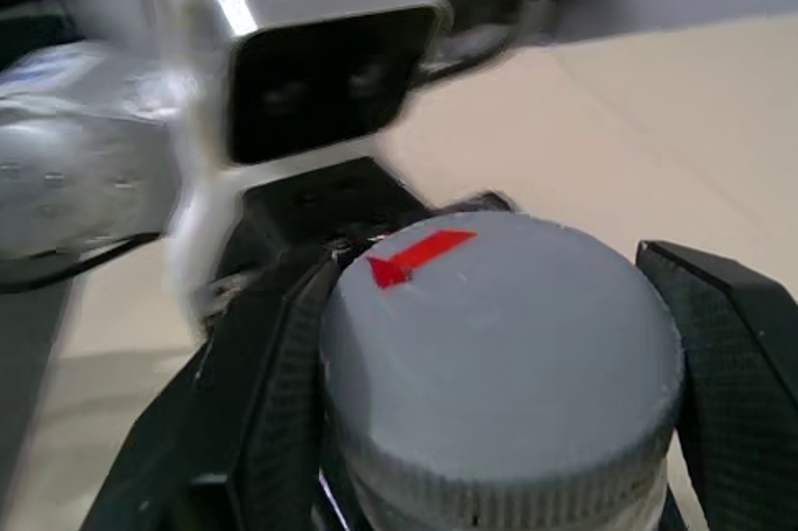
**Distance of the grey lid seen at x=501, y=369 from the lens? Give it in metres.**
0.076

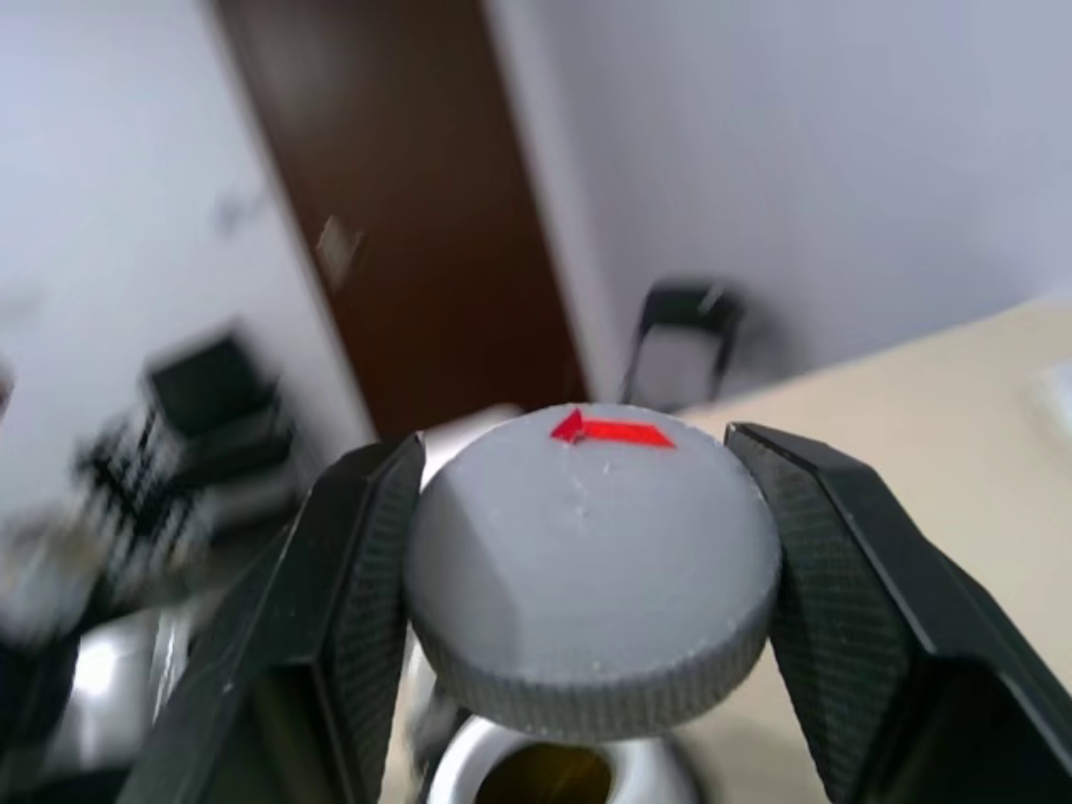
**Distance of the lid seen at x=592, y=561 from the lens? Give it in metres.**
0.080

